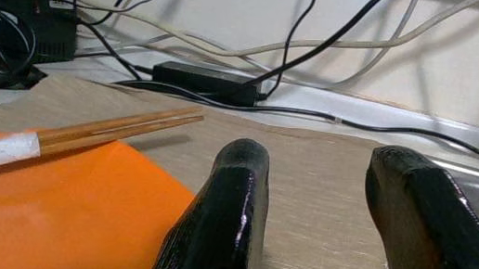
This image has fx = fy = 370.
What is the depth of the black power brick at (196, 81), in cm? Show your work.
Real span ~ 14.2 cm
Opposite edges: (152, 72), (259, 95)
Span in the image = sqrt((259 - 152)**2 + (95 - 72)**2) = 109 px
Distance = focal length * real span / span in the image = 370 * 14.2 / 109 = 48.2 cm
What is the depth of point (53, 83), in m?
0.37
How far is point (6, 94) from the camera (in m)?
0.36
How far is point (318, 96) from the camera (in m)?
0.51
